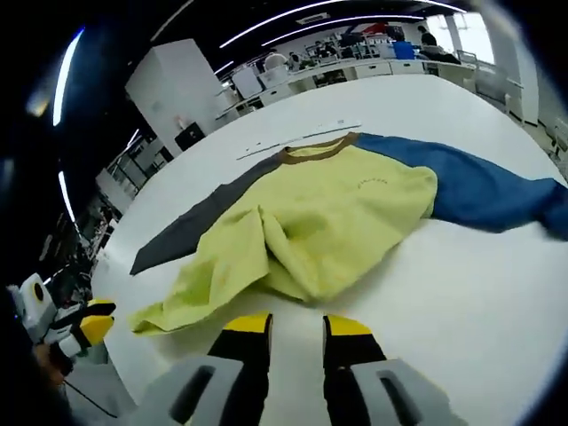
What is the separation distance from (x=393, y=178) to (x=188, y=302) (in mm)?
268

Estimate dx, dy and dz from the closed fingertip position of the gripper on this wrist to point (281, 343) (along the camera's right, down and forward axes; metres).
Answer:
(-0.021, 0.036, 0.002)

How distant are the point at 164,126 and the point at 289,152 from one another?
2.932 meters

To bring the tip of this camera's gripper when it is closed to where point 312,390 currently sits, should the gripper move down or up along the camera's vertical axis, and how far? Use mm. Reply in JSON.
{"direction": "down", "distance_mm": 60}

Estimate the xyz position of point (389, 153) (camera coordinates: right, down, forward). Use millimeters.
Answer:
(126, -99, 212)

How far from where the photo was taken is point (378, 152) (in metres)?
0.223

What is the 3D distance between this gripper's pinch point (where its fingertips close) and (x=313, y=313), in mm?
14

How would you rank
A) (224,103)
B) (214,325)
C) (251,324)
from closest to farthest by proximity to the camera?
1. (251,324)
2. (214,325)
3. (224,103)

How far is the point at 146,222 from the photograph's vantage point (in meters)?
0.495

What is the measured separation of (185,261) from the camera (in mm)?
253

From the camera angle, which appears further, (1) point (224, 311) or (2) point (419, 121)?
(2) point (419, 121)

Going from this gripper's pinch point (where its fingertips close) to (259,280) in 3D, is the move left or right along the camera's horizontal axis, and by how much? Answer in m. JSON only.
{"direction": "left", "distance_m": 0.045}

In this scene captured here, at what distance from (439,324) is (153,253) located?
470 millimetres

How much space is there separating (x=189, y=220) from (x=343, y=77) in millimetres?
4696

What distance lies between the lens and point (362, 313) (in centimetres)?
12.1

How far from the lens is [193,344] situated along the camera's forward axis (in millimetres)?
154

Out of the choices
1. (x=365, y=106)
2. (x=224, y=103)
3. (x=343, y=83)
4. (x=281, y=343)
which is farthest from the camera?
(x=224, y=103)

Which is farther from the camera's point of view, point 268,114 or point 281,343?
point 268,114

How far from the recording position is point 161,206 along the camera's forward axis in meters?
0.501

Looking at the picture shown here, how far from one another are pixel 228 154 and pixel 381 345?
0.546 meters

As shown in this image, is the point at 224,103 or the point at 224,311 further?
the point at 224,103

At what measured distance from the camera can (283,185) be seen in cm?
25.2

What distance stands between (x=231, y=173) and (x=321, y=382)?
15.51 inches

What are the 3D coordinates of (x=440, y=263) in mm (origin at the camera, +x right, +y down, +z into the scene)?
(117, 27, 115)

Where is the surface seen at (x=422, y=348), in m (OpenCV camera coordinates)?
(0.087, 0.081, 0.085)

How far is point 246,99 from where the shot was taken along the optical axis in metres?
1.822

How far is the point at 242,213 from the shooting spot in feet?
0.793
